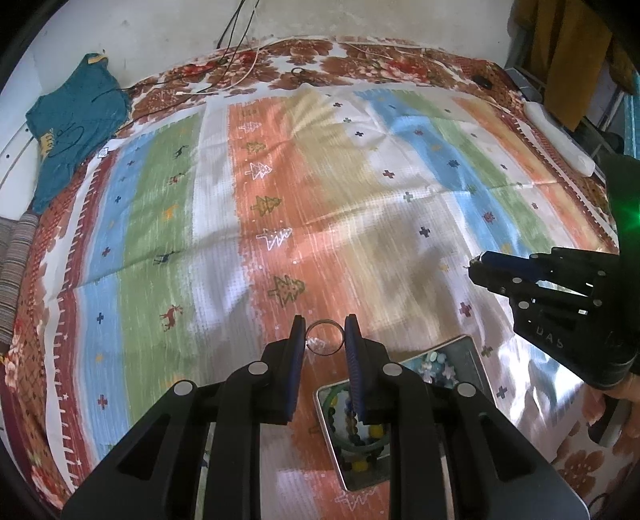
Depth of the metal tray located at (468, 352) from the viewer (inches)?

7.2 in

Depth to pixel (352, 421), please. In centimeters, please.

20.2 cm

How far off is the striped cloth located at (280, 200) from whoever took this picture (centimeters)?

32.5 cm

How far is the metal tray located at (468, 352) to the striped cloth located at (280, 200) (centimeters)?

29.0 cm

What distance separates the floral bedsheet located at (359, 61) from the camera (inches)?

23.4 in

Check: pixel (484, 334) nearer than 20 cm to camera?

no

